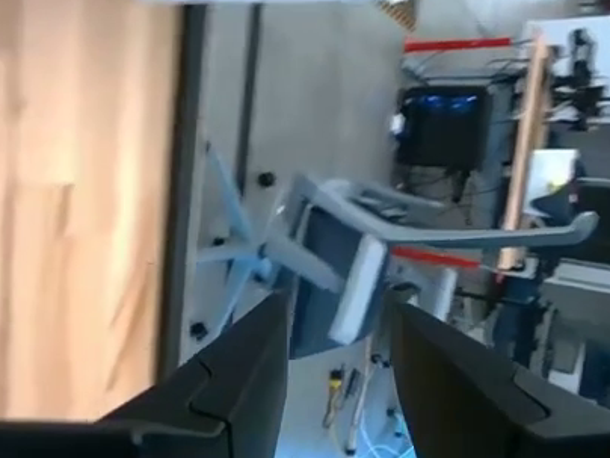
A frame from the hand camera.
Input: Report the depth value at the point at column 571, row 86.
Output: Approximately 2.93 m.
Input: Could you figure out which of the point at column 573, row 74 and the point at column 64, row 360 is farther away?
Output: The point at column 573, row 74 is the farther one.
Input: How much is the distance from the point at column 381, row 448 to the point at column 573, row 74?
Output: Straight line: 2.90 m.
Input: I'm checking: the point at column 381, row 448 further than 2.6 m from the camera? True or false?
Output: True.
